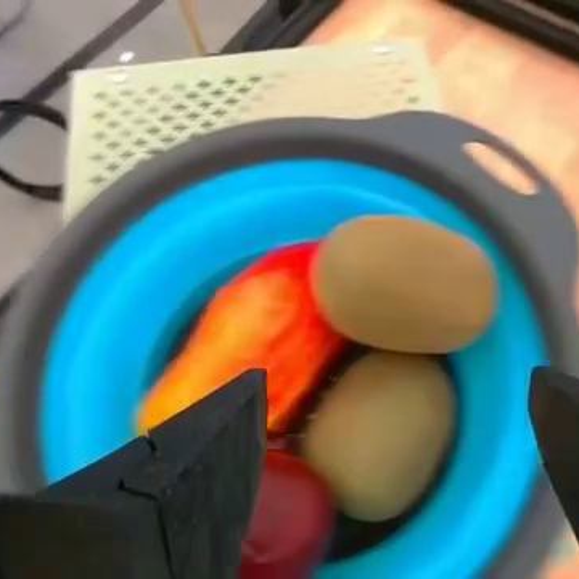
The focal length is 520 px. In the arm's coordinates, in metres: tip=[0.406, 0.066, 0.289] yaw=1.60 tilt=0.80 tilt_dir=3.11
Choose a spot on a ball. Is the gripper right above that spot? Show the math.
Ball: at (285, 513)
Where the gripper would land: (360, 457)
Offset right in the picture ≈ -0.027 m
Offset up in the picture ≈ -0.020 m
Picture right, in the arm's axes = (cos(yaw), sin(yaw)) = (cos(1.60), sin(1.60)) = (-0.029, 1.000)
Picture up, in the arm's axes = (-sin(yaw), cos(yaw)) = (-1.000, -0.029)
Move = offset right × picture right + offset up × picture up = -0.027 × (-0.029, 1.000) + (-0.020) × (-1.000, -0.029) = (0.021, -0.026) m
New position = tip + move = (0.406, 0.066) + (0.021, -0.026) = (0.427, 0.040) m
Distance to move = √(0.021² + (-0.026)²) = 0.033 m
Lined up (within 0.02 m)? 0.033 ≥ 0.02, so no
